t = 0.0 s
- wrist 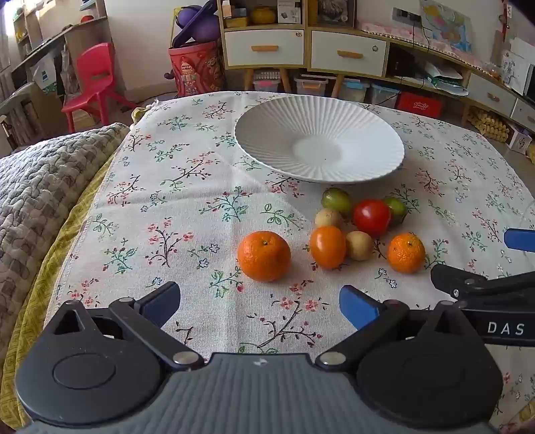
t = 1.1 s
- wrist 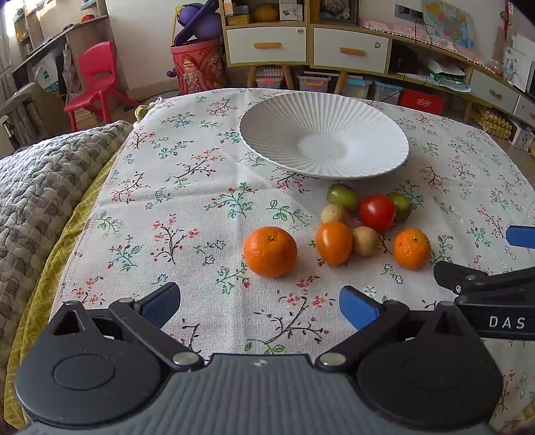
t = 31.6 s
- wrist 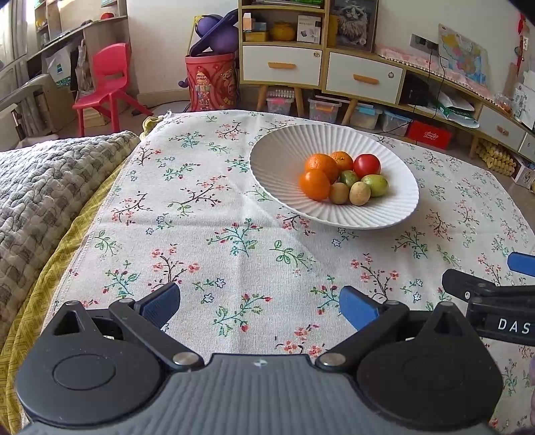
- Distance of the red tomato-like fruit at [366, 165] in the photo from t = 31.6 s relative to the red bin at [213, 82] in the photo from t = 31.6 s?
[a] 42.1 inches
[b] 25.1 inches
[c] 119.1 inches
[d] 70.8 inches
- a
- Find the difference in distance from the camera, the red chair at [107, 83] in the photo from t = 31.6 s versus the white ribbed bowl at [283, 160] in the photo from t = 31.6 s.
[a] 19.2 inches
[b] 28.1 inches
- b
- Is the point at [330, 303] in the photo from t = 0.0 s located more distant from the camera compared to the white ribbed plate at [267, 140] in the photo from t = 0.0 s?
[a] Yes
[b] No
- b
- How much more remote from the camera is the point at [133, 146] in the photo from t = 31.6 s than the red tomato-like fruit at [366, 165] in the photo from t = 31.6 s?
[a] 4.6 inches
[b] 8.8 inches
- a
